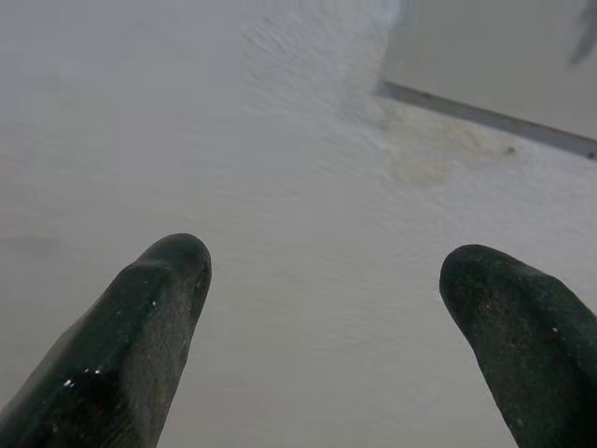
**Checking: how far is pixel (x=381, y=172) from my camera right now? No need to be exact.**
Around 25 centimetres

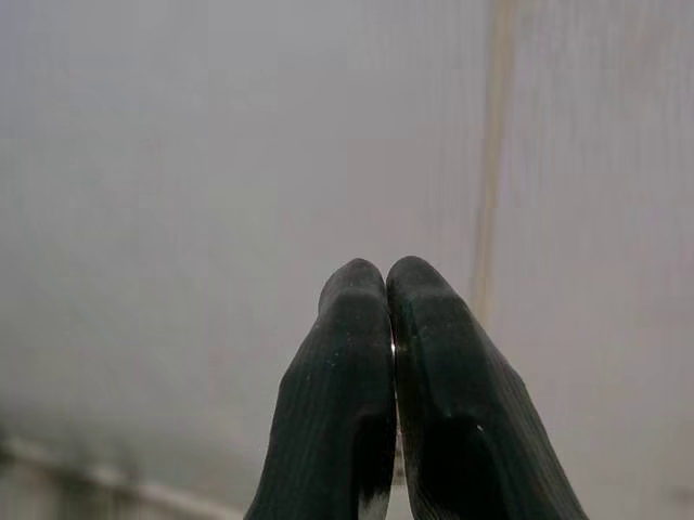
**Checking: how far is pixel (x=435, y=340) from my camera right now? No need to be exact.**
Around 7 centimetres

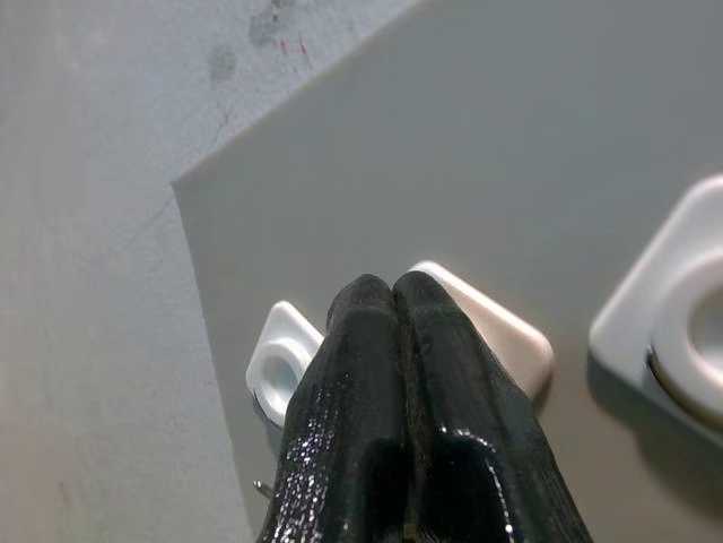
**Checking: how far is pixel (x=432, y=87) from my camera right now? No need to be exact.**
Around 13 centimetres

